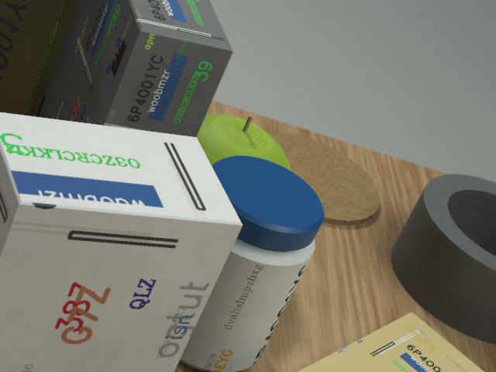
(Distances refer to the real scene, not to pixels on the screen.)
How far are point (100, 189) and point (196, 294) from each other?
6.4cm

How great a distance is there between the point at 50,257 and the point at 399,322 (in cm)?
31.3

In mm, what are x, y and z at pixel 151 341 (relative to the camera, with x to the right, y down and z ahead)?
(-39, 63, 556)

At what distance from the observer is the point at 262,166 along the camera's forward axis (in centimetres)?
68.4

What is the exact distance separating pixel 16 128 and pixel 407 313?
349 millimetres

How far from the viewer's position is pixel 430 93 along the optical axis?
3.470 meters

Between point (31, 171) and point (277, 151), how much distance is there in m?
0.270

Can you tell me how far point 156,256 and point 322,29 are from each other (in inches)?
120.38

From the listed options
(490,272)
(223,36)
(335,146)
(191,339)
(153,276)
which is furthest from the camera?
(335,146)

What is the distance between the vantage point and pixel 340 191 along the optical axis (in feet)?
2.914

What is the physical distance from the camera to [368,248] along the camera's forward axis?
0.851m

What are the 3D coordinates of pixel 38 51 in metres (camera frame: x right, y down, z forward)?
(-0.104, -0.067, 0.679)

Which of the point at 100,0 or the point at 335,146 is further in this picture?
the point at 335,146

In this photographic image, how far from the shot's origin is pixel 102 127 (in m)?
0.551

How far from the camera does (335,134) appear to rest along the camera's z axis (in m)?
3.087

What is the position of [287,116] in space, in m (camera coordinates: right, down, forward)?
(0.090, -0.156, 3.069)

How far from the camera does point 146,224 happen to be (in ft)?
1.689

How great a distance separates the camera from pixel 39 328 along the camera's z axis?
530 millimetres

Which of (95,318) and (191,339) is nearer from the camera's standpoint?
(95,318)

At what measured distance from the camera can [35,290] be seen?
1.694 feet

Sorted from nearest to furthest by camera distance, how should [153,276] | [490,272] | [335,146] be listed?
1. [153,276]
2. [490,272]
3. [335,146]

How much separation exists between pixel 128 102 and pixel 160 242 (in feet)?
0.308

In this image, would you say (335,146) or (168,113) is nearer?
(168,113)
